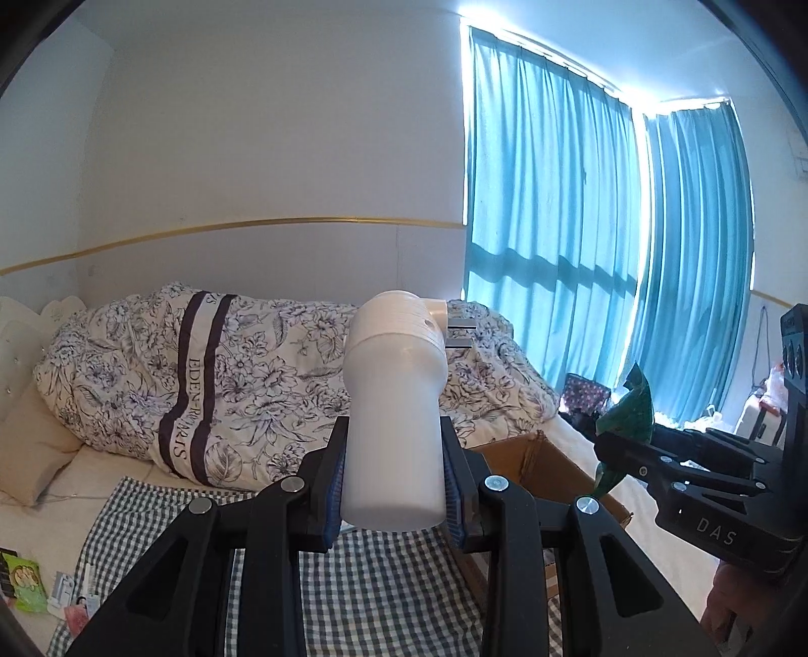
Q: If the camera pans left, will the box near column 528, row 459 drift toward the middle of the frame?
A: no
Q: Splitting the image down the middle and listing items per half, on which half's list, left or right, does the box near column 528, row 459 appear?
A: right
